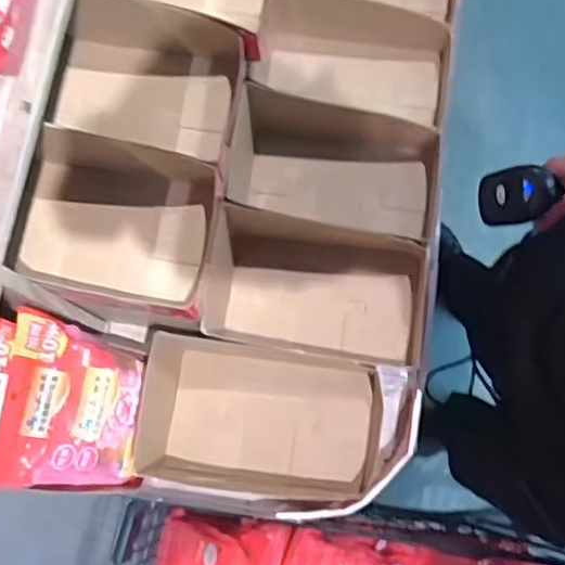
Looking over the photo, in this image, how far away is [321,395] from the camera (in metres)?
0.795

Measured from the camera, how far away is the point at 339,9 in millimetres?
830

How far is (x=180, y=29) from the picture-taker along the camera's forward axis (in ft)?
2.265

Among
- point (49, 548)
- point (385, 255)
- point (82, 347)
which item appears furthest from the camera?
point (49, 548)

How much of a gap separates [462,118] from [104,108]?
1.084 meters

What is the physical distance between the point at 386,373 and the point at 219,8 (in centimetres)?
47.7

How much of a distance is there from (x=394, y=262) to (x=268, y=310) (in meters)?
0.173

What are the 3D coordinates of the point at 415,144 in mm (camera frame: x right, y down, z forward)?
(177, -181, 833)

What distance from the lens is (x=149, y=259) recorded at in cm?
68.8

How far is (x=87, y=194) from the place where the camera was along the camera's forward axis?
2.435 feet

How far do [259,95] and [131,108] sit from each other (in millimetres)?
153

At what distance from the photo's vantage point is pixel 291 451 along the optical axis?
780 mm

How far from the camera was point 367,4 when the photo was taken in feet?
2.694

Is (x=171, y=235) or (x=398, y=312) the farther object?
(x=398, y=312)

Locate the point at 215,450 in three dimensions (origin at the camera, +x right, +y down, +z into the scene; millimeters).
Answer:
(-80, 204, 776)

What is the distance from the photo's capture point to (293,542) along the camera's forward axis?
831 mm

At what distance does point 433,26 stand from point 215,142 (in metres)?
0.357

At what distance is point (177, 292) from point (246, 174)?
0.236m

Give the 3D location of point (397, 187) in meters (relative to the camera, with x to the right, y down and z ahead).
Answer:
(0.154, -0.127, 0.842)

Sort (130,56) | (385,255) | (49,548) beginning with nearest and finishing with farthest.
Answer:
(130,56), (385,255), (49,548)

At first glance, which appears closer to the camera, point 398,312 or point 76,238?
point 76,238

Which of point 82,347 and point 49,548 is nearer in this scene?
point 82,347

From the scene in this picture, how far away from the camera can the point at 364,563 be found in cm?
80.4
